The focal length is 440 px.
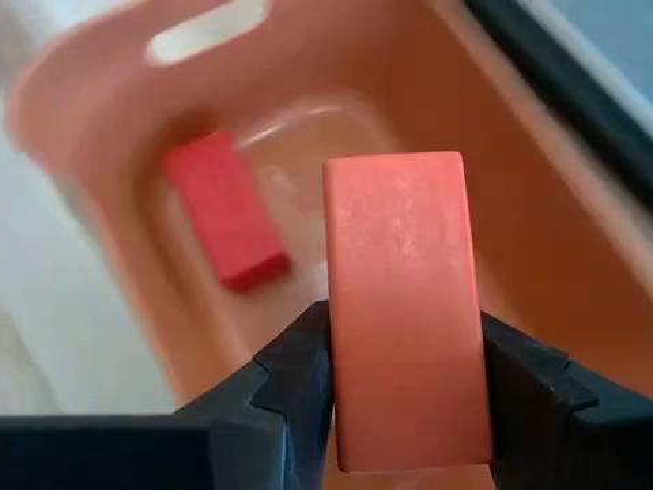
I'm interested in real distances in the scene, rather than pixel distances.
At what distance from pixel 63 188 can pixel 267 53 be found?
0.121 m

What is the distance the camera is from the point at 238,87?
0.194 meters

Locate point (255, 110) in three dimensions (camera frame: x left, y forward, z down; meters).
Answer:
(0.033, 0.212, -0.064)

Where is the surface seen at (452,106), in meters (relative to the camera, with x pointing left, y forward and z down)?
(-0.053, 0.182, -0.058)

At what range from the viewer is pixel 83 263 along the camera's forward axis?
0.688 ft

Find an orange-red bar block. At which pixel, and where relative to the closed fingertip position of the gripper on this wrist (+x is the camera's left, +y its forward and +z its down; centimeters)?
[402,272], offset (0.3, -2.4, -1.4)

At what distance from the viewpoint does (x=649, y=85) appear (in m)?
0.230

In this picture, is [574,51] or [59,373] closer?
[59,373]

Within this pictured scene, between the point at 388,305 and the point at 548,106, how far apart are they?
182 millimetres

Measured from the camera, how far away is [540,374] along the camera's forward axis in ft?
0.214

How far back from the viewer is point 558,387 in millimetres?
61

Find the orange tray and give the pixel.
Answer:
(567, 285)

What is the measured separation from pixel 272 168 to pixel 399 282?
0.148m

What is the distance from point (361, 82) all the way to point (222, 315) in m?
0.126

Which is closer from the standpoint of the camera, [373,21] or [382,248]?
[382,248]

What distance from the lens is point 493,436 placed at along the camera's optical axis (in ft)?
0.254

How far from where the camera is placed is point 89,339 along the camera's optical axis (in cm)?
20.0

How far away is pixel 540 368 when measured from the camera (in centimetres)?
6.8
